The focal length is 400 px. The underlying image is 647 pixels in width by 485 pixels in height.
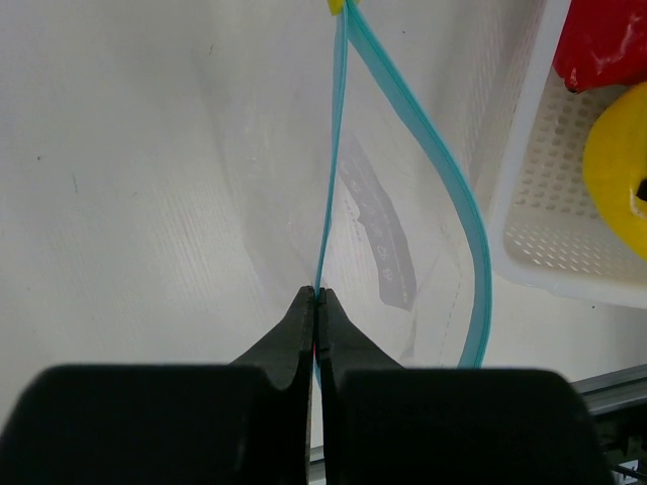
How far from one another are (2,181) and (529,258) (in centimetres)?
41.0

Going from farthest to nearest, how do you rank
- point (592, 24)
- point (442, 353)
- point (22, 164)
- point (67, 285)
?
point (442, 353) > point (67, 285) > point (22, 164) > point (592, 24)

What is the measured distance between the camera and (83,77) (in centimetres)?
29.7

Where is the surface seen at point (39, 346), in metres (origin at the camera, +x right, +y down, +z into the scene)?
(-0.258, 0.090, 0.352)

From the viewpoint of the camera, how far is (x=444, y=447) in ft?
0.096

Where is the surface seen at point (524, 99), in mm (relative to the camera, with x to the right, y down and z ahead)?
(120, -88, 235)

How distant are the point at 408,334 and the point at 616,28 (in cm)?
28.8

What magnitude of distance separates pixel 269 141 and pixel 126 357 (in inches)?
9.37

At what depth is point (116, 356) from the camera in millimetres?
362

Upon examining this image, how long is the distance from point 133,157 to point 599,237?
1.366 feet

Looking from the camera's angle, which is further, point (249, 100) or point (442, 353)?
point (442, 353)

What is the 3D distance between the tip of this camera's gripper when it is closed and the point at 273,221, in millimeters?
204

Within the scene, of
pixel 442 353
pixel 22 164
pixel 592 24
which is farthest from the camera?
pixel 442 353

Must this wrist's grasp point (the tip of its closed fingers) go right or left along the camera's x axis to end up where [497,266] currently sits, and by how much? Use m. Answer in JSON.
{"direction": "right", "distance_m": 0.118}

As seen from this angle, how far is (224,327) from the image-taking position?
36.7 cm

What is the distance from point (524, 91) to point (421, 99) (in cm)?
10.7

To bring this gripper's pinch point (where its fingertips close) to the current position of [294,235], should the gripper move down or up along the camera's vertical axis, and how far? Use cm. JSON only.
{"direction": "up", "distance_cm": 2.8}

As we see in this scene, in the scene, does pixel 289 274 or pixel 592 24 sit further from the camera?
pixel 289 274

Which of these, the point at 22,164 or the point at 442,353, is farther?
the point at 442,353

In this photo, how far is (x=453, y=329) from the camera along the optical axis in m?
0.397

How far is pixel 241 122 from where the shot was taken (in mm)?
318

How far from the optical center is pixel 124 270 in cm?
34.1

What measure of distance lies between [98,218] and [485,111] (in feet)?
1.119

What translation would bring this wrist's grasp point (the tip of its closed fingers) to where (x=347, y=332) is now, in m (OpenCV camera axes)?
(0.007, 0.002, -0.051)

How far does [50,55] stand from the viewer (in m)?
0.290

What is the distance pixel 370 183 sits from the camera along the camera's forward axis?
344 mm

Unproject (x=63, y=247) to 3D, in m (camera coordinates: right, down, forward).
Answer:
(-0.221, 0.001, 0.330)
